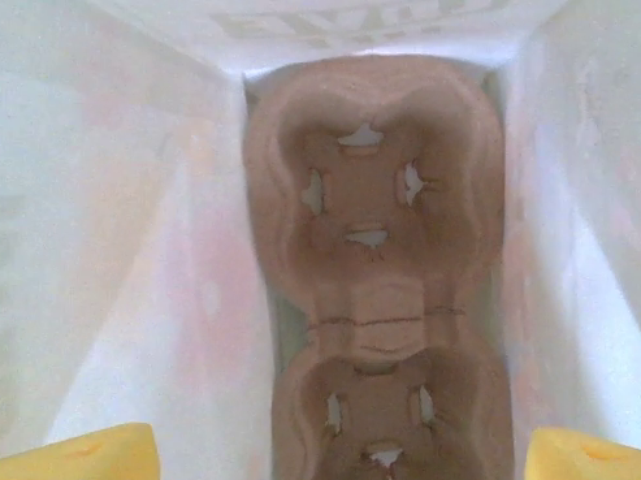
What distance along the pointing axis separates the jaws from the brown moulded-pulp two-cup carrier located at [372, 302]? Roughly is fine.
about 12 cm
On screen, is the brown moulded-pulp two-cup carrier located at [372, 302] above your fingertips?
yes
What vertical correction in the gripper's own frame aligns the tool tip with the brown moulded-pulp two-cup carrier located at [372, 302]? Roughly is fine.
down 4 cm
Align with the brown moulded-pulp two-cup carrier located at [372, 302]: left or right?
right
